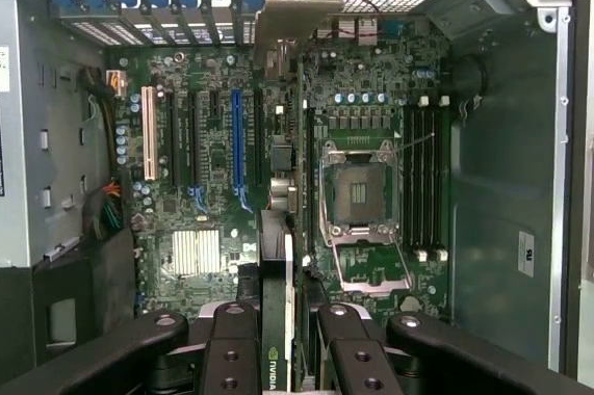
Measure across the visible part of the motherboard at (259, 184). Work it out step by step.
Actual span ~ 31.1 cm
Opposite edges: (122, 199), (447, 165)
Span in the image = sqrt((447 - 122)**2 + (199 - 165)**2) = 327 px
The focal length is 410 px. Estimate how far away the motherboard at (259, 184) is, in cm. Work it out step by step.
Depth = focal length * actual span / span in the image = 410 * 31.1 / 327 = 39.0 cm
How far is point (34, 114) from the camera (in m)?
0.256
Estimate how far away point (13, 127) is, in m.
0.240
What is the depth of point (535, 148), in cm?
27.0
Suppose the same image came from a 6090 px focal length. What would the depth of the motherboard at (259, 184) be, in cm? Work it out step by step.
Depth = focal length * actual span / span in the image = 6090 * 31.1 / 327 = 579.2 cm
